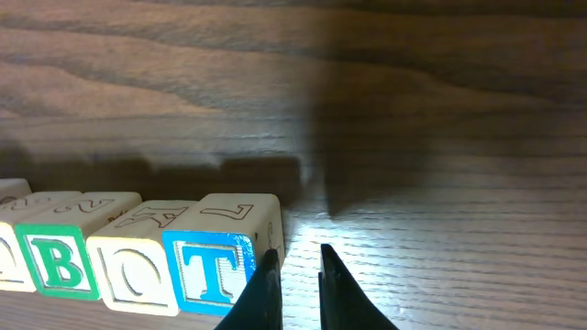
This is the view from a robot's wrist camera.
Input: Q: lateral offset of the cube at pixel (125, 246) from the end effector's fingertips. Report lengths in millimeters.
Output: Left: 54 mm
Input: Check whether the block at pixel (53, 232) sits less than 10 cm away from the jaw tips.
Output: Yes
